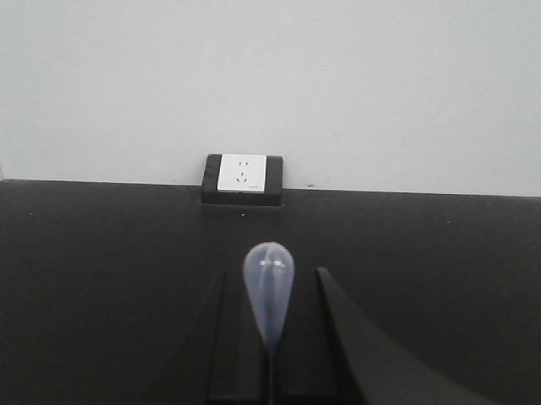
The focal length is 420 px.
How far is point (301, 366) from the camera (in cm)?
8.3
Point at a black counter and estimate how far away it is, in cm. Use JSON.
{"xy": [102, 254], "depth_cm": 59.1}
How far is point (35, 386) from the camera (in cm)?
37.6
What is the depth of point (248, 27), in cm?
73.0
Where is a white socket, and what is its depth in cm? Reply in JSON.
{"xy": [243, 173], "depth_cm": 77.8}
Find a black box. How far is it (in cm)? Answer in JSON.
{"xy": [209, 180], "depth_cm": 77.2}
